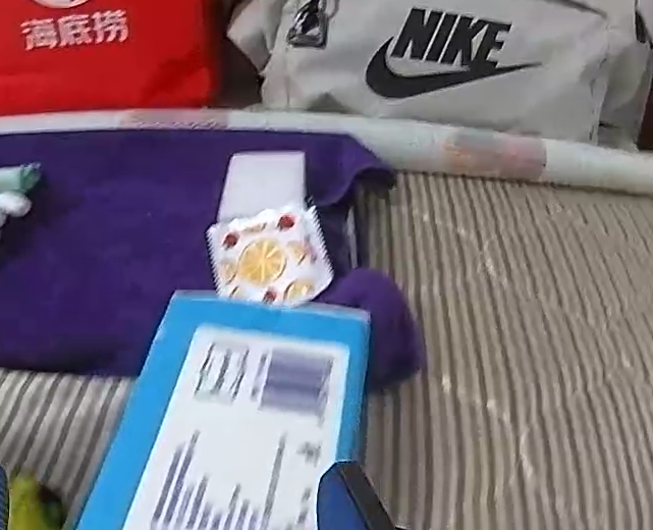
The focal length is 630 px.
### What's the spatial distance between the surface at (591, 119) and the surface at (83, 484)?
approx. 46.8cm

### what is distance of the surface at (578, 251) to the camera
approx. 42.7cm

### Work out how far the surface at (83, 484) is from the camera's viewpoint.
approx. 25.6cm

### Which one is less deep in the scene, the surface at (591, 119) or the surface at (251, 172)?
the surface at (251, 172)

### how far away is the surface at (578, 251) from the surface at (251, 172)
approx. 23.7cm

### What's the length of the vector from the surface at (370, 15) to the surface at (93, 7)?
approx. 22.7cm

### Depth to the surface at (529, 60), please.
approx. 46.2cm

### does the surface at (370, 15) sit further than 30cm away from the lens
yes

